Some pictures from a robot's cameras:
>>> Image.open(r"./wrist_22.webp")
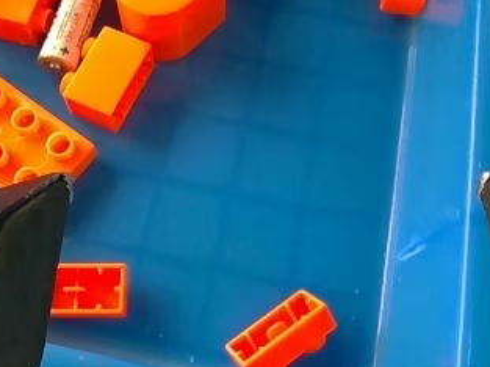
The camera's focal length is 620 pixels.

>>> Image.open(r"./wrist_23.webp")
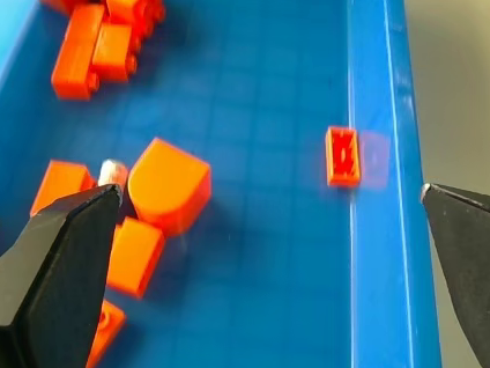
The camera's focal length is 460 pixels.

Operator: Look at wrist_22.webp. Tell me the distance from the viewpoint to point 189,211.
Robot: about 7.8 in
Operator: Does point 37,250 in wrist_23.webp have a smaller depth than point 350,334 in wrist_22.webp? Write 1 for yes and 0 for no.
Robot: 1
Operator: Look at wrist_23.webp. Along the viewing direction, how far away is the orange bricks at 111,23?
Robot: about 10.0 in
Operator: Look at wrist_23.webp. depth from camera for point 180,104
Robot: about 9.7 in
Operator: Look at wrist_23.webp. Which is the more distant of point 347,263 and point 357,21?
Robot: point 357,21
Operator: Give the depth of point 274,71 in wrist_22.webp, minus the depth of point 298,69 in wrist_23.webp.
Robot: -1.9 in
